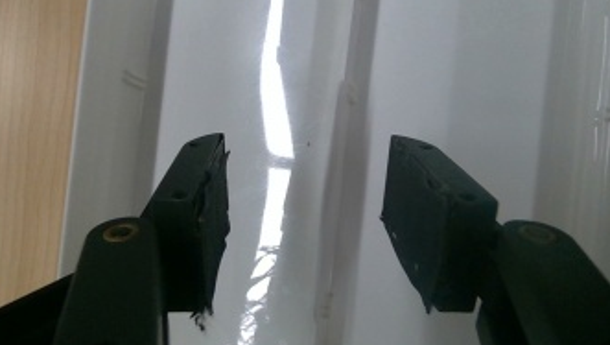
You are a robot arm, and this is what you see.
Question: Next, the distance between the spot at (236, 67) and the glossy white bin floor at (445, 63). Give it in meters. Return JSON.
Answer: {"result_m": 0.075}

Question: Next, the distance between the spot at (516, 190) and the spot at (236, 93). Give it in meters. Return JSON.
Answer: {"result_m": 0.104}

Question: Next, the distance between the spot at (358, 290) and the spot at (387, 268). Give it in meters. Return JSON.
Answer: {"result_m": 0.013}

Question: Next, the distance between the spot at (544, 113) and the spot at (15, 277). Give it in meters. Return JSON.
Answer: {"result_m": 0.349}

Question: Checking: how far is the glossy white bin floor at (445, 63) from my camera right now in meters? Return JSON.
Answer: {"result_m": 0.142}

